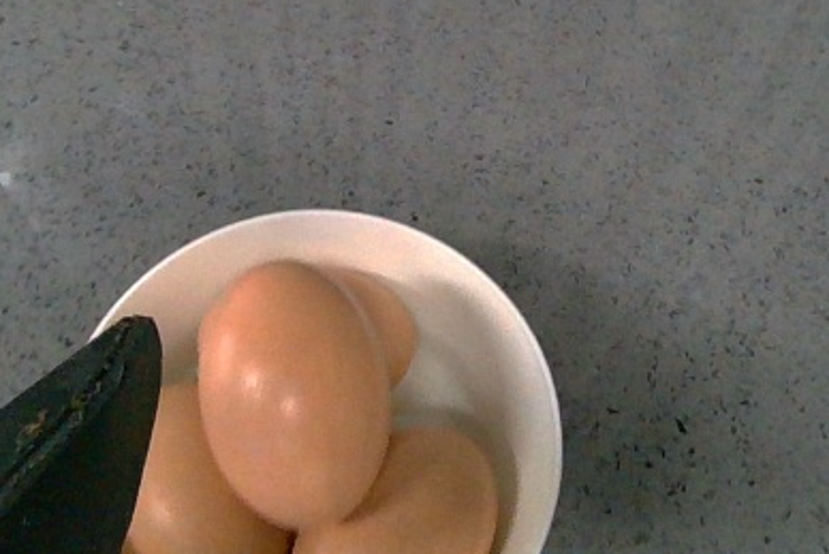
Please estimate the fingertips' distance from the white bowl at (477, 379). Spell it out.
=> one hundred forty-two millimetres
